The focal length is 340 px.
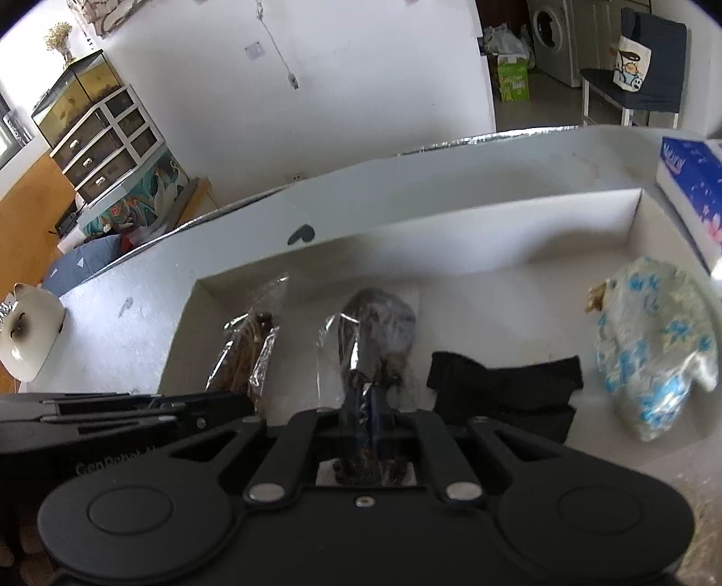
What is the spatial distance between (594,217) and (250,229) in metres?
0.32

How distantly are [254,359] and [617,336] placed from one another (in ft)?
0.69

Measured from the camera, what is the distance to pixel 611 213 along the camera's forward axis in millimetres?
168

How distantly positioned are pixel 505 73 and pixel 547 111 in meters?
0.37

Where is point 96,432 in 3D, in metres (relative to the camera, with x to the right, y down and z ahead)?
(-0.091, 0.040, 0.079)

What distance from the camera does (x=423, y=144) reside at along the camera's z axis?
3.599ft

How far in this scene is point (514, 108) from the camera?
1746 mm

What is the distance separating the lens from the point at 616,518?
0.04 metres

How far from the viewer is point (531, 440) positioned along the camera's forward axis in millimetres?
74

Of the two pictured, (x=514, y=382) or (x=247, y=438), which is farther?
(x=514, y=382)

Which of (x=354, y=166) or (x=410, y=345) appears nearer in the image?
(x=410, y=345)

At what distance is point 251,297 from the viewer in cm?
23.9

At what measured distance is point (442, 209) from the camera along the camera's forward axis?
263mm

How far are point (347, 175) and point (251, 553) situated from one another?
1.145ft

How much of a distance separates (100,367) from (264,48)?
1.01 metres

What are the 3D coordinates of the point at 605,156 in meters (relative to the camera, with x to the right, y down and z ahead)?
(0.234, -0.155, 0.245)

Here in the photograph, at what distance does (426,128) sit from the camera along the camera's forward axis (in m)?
1.04

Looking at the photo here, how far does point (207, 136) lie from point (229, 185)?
0.24 m

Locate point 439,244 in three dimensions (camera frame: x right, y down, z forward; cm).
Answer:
(4.3, -4.2, 20.1)

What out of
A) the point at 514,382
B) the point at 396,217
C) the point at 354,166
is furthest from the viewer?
the point at 354,166

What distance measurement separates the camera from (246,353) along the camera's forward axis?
0.21 metres

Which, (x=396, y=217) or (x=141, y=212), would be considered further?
(x=141, y=212)

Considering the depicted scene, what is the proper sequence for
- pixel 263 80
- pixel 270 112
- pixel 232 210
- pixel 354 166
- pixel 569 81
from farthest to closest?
1. pixel 569 81
2. pixel 270 112
3. pixel 263 80
4. pixel 232 210
5. pixel 354 166
